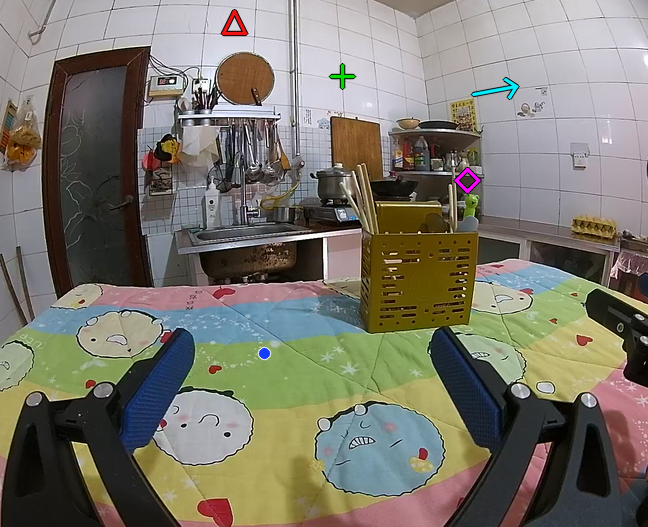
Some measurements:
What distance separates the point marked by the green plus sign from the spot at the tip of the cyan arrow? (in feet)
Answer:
~4.4 ft.
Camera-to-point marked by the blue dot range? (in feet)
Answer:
~1.0 ft.
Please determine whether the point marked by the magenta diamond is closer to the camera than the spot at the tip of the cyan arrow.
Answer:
No.
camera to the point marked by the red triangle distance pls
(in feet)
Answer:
~4.2 ft.
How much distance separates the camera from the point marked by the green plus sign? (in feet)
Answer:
~5.7 ft.
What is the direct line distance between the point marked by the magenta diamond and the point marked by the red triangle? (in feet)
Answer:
~6.8 ft.
